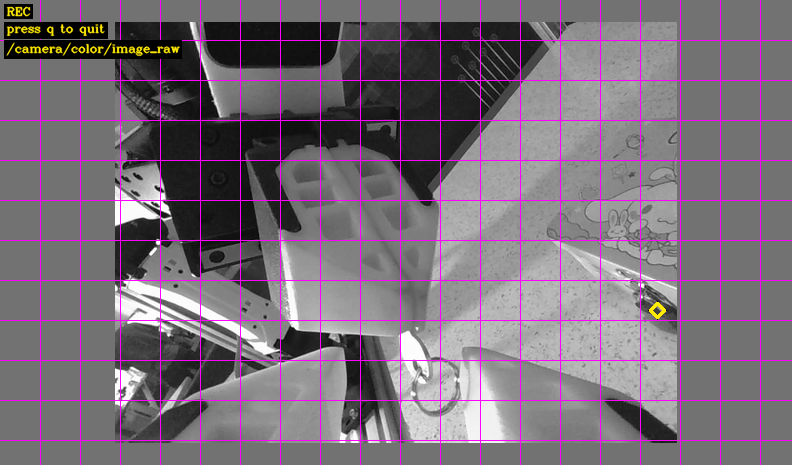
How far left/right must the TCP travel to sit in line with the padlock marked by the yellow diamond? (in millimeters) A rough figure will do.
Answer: 182 mm to the right
